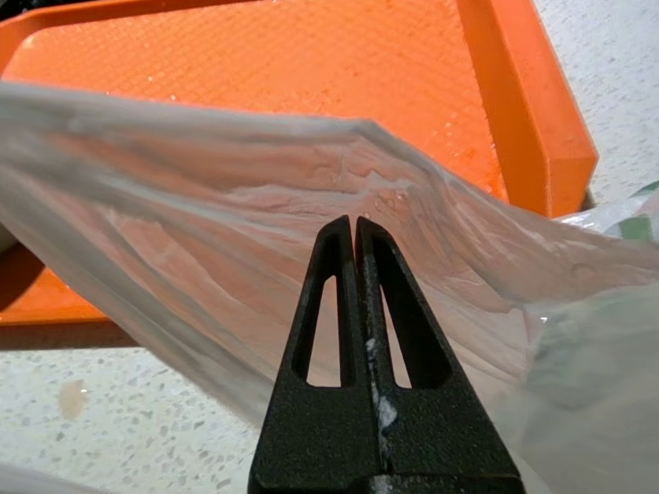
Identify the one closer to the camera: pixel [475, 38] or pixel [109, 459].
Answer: Pixel [109, 459].
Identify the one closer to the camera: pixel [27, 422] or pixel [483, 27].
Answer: Pixel [27, 422].
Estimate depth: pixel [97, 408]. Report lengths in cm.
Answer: Around 22.8 cm.
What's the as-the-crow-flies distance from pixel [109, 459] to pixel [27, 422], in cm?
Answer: Around 4.8 cm.
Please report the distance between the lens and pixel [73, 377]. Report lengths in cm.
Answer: Around 23.8 cm.
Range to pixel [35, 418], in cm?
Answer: Around 22.8 cm.
